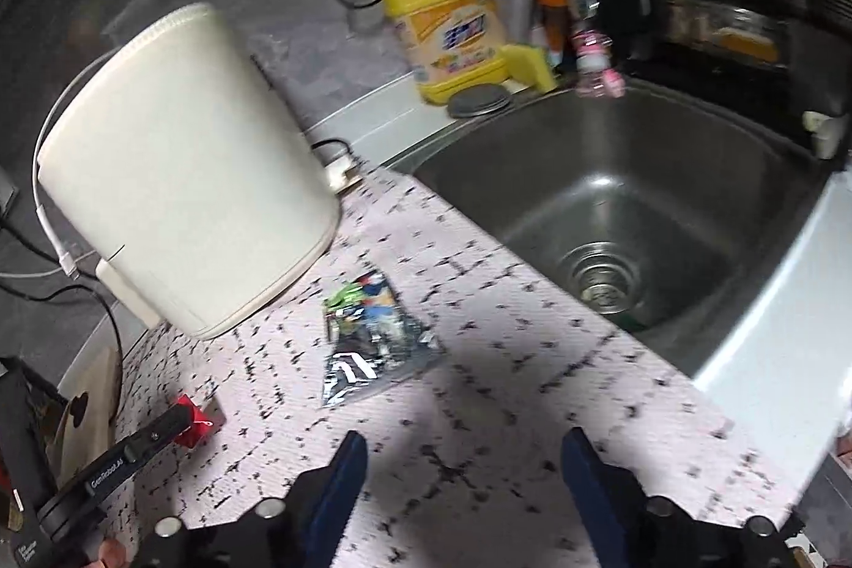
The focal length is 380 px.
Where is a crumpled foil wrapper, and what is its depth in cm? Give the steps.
Position in the image: (369, 340)
Opposite edges: (322, 381), (407, 310)
Size in pixels = √((407 − 322)² + (381 − 310)²) = 111 px
True size ≈ 6.6 cm
Distance from the camera = focal length × true size ÷ size in pixels = 380 × 6.6 ÷ 111 = 22.6 cm
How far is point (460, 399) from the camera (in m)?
0.201
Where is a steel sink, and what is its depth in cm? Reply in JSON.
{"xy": [584, 119], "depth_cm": 40.2}
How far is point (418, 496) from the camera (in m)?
0.179
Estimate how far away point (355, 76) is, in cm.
40.1
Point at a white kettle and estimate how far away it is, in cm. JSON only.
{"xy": [180, 174], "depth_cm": 18.5}
